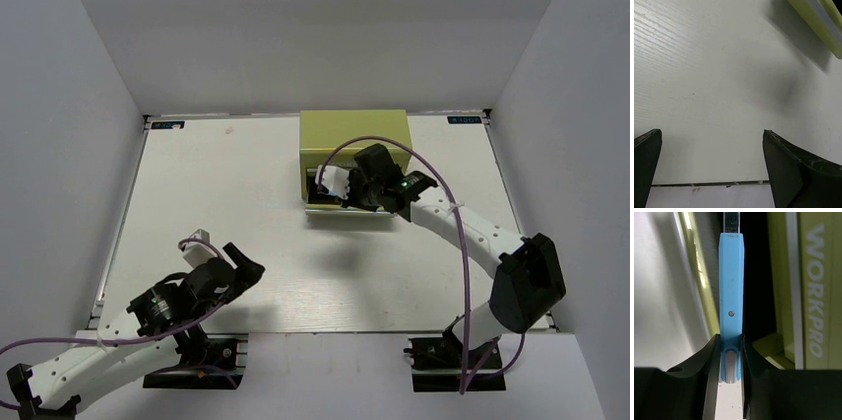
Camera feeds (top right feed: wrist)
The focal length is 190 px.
Does the drawer located at 828,24 appear on the right-hand side relative to the gripper? Answer yes or no.

Yes

What's the distance to the drawer located at 828,24 from the camera position?

29.8 cm

